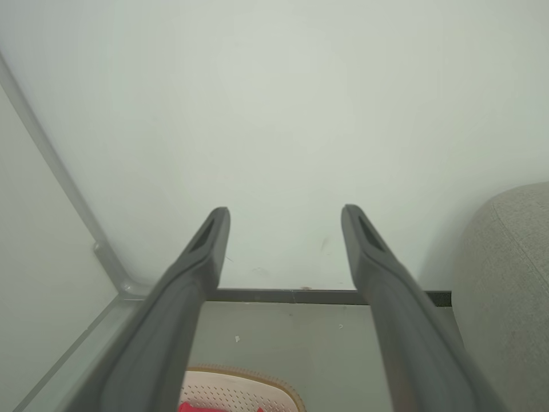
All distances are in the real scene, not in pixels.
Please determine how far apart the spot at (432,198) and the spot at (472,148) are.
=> 10.5 cm.
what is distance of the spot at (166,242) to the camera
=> 75.2 cm.
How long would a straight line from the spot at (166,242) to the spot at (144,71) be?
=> 42.4 cm.
